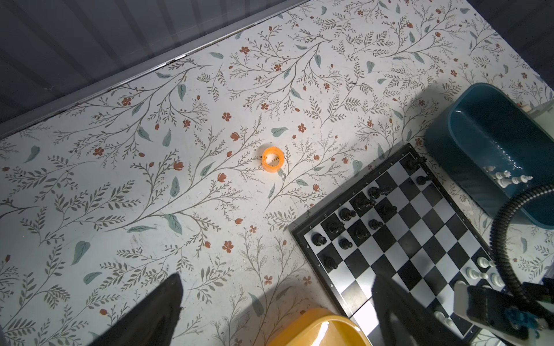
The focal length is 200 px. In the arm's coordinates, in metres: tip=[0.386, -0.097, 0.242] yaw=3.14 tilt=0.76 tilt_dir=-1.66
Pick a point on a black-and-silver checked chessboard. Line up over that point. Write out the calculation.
Black-and-silver checked chessboard: pixel (428, 243)
Going straight down, the gripper lands at: (263, 250)
Error right in the picture ≈ 0.278 m
Error up in the picture ≈ 0.007 m
Picture right, in the arm's axes = (cos(yaw), sin(yaw)) = (cos(3.14), sin(3.14)) = (-1.000, 0.002)
Picture up, in the arm's axes = (-sin(yaw), cos(yaw)) = (-0.002, -1.000)
Move = error right × picture right + error up × picture up = 0.278 × (-1.000, 0.002) + 0.007 × (-0.002, -1.000) = (-0.278, -0.006) m
Goal = tip + move = (0.386, -0.097) + (-0.278, -0.006) = (0.108, -0.103) m
Length of the move = √((-0.278)² + (-0.006)²) = 0.278 m
Lined up before the move (within 0.02 m)? 0.278 ≥ 0.02, so no
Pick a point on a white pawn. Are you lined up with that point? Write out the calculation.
White pawn: pixel (472, 273)
Going straight down, the gripper lands at: (263, 250)
Error right in the picture ≈ 0.342 m
Error up in the picture ≈ -0.037 m
Picture right, in the arm's axes = (cos(yaw), sin(yaw)) = (cos(3.14), sin(3.14)) = (-1.000, 0.002)
Picture up, in the arm's axes = (-sin(yaw), cos(yaw)) = (-0.002, -1.000)
Move = error right × picture right + error up × picture up = 0.342 × (-1.000, 0.002) + (-0.037) × (-0.002, -1.000) = (-0.342, 0.038) m
Goal = tip + move = (0.386, -0.097) + (-0.342, 0.038) = (0.044, -0.059) m
Length of the move = √((-0.342)² + 0.038²) = 0.344 m
Lined up (within 0.02 m)? 0.344 ≥ 0.02, so no
